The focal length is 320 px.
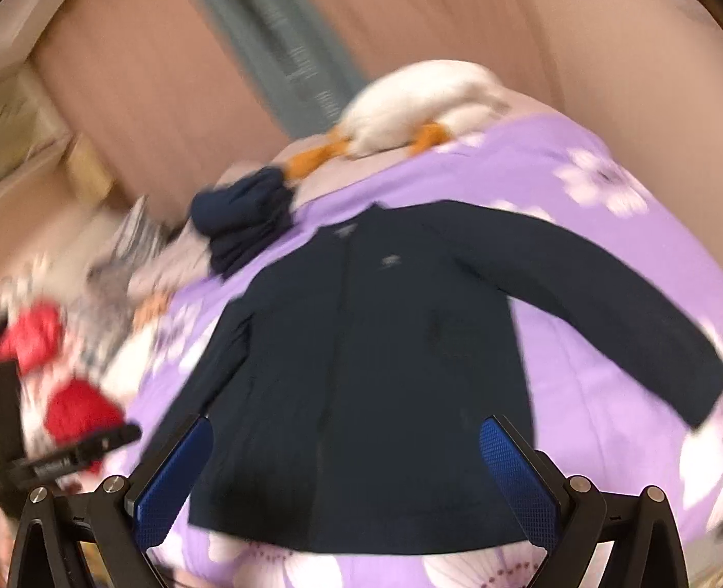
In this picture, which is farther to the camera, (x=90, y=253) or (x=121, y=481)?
(x=90, y=253)

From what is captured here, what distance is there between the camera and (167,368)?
2.206 feet

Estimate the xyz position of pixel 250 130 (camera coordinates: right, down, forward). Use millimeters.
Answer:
(-509, -785, 1301)

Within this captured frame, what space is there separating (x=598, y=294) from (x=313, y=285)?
0.477 m

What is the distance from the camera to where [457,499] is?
24.4 centimetres

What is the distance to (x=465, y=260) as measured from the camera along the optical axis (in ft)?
1.451

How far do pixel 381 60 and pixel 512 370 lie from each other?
1312mm

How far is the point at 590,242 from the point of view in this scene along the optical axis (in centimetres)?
36.7

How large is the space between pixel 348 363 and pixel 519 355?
21.8 centimetres

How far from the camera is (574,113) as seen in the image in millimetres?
1022

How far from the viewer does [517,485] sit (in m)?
0.075

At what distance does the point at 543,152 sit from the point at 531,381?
53.4 centimetres

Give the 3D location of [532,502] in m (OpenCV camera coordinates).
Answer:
(0.049, 0.056, 0.065)

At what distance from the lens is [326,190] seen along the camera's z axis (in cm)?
79.3

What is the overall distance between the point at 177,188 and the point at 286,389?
5.096 feet

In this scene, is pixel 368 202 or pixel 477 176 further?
pixel 368 202

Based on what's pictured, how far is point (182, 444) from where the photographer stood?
81mm

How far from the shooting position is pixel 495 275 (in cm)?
39.3

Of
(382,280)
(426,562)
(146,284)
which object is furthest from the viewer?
(146,284)

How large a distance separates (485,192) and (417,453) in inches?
19.96

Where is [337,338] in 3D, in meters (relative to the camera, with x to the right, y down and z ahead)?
(-0.035, 0.065, 0.458)

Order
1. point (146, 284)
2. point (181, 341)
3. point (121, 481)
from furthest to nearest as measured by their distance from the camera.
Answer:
point (146, 284)
point (181, 341)
point (121, 481)
